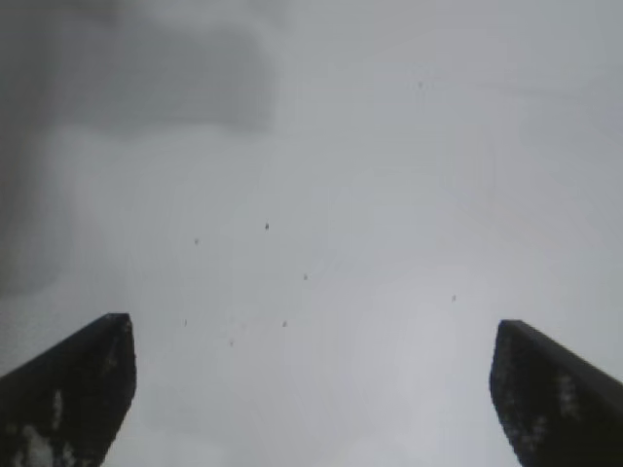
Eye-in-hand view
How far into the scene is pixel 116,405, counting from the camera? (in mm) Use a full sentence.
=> The camera is separated from pixel 116,405 by 111 mm.
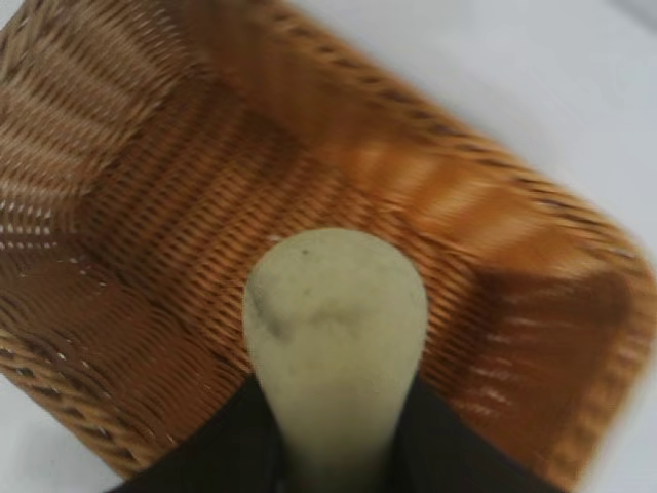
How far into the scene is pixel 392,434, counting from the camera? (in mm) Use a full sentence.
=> The camera is separated from pixel 392,434 by 80 mm.
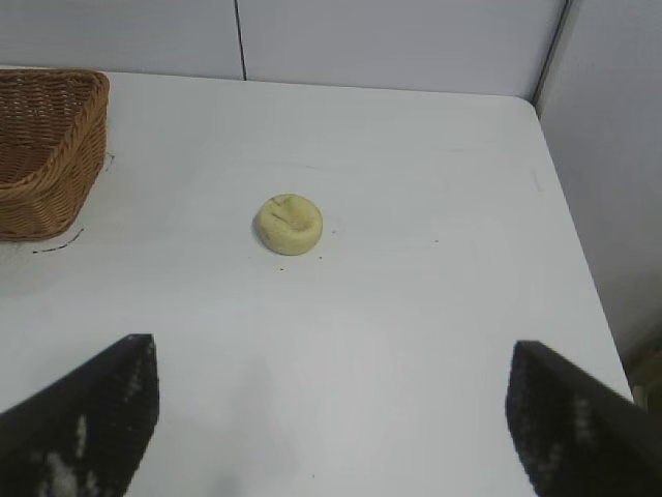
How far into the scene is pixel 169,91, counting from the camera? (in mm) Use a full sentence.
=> The camera is separated from pixel 169,91 by 673 mm.
